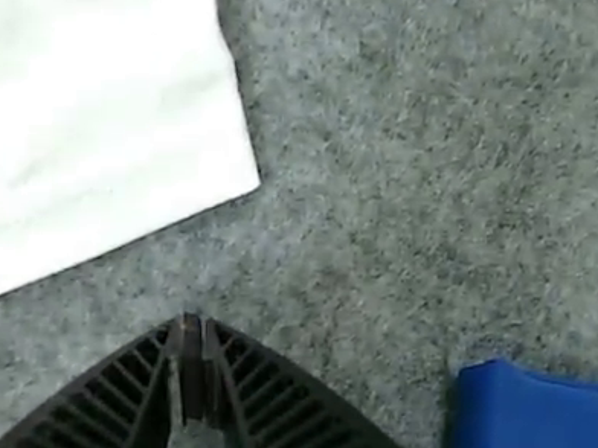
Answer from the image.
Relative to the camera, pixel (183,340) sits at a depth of 123 mm.
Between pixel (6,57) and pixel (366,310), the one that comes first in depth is pixel (6,57).
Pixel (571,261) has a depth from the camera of 165 mm.
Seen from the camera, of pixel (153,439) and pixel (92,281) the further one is pixel (92,281).
